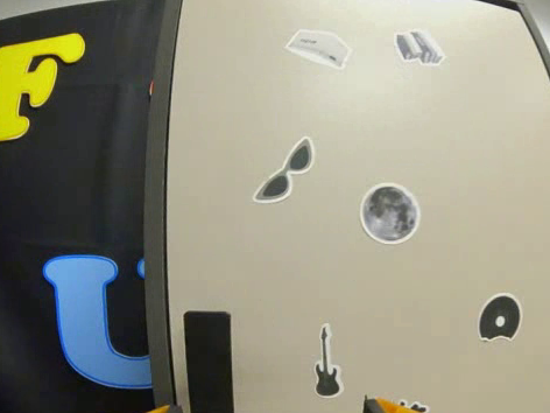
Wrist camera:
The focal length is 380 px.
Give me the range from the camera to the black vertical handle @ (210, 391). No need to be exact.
It's roughly 22 cm from the lens.
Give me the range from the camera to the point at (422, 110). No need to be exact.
It's roughly 28 cm from the lens.
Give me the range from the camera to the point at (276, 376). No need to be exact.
It's roughly 24 cm from the lens.
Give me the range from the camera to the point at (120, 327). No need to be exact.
It's roughly 63 cm from the lens.
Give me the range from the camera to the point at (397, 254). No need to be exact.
It's roughly 26 cm from the lens.
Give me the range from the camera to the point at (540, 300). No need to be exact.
It's roughly 26 cm from the lens.
